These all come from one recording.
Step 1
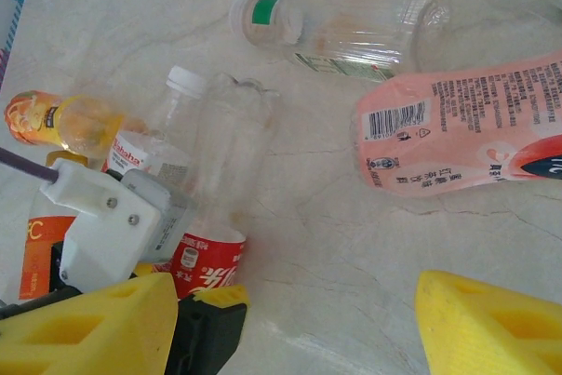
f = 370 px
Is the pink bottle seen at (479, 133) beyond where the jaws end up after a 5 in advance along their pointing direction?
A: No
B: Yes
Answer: A
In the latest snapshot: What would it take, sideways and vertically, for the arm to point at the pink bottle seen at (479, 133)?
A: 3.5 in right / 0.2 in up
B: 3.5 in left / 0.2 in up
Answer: A
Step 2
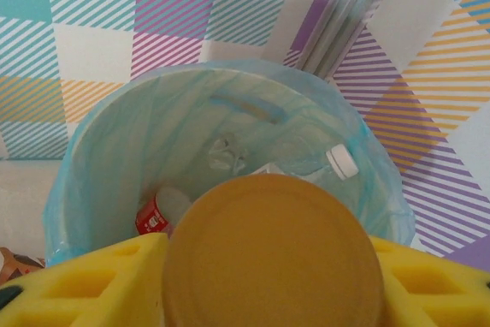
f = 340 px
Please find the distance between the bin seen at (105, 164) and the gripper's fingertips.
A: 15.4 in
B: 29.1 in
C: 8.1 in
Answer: C
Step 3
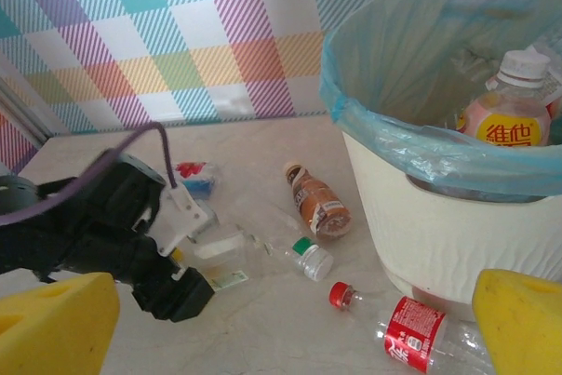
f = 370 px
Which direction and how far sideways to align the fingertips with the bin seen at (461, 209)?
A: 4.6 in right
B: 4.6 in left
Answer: A
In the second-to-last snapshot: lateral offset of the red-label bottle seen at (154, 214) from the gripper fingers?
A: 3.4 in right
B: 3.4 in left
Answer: B
